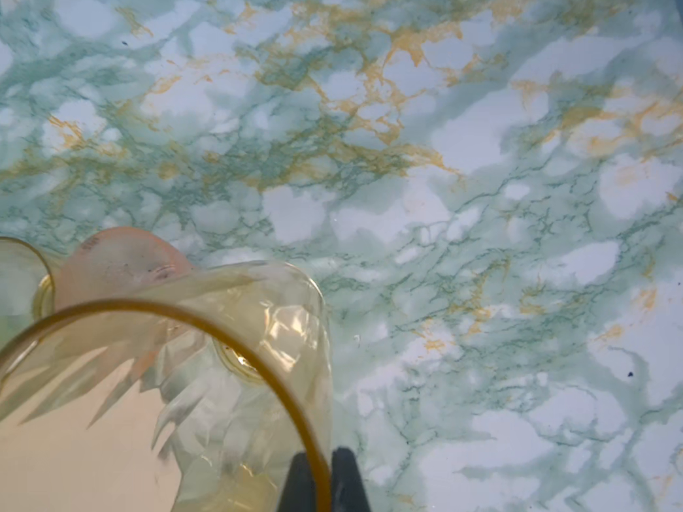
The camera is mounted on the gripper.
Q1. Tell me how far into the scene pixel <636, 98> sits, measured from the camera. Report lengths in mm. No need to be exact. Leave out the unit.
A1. 339

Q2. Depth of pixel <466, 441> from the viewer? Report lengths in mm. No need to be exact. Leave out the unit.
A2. 305

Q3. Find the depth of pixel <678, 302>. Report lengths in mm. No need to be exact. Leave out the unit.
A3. 323

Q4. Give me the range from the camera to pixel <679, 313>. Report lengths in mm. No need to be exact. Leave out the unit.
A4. 322

